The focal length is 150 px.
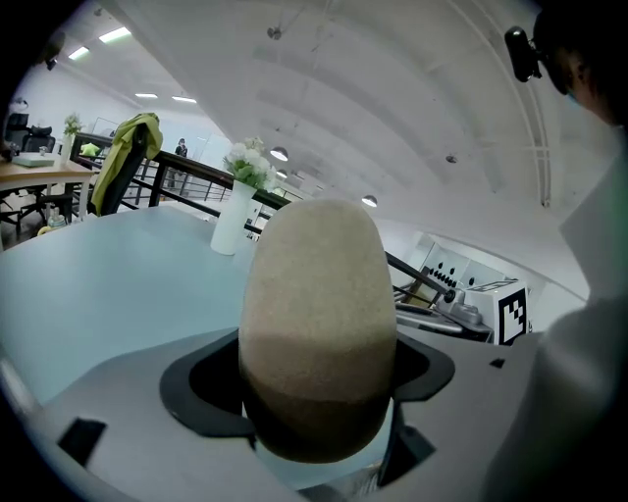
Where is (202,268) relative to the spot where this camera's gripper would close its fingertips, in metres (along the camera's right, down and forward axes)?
(-0.303, -0.012, 0.231)

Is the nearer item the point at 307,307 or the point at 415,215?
the point at 307,307

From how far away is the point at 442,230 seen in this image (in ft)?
8.97

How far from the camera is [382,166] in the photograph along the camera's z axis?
11.557 ft

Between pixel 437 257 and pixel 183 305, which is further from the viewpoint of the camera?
pixel 437 257

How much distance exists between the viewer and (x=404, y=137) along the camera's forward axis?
2.35m

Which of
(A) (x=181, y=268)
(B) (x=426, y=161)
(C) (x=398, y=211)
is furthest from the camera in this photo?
(C) (x=398, y=211)

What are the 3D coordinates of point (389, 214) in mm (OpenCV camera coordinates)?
(2344, -1197, 4202)

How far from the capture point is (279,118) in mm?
3187

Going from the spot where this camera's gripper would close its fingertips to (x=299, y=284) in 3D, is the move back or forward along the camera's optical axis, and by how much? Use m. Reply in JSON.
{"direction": "back", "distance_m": 0.043}

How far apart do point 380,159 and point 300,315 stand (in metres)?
4.49

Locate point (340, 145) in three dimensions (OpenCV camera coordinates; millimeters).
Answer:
(743, -2977, 3536)

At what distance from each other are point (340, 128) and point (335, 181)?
223.2cm

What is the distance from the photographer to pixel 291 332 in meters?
0.06

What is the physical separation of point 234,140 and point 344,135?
3099 mm

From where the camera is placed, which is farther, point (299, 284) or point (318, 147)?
point (318, 147)

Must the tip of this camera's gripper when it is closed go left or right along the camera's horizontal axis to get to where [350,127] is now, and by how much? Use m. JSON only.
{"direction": "right", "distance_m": 0.881}

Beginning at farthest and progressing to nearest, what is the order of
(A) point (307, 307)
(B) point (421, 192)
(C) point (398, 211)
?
(C) point (398, 211)
(B) point (421, 192)
(A) point (307, 307)

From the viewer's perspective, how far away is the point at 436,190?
9.587 feet

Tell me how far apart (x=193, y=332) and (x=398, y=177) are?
4.79m

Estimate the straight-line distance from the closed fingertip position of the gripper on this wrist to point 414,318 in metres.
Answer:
0.09

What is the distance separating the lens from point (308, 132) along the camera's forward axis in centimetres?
349.9

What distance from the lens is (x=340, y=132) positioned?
310.7 cm

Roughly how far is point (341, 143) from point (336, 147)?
0.871ft

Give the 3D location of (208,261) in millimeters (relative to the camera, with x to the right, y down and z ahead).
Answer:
(-306, 25, 381)

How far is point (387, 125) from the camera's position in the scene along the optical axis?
2324 millimetres

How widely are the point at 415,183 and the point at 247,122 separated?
15.848ft
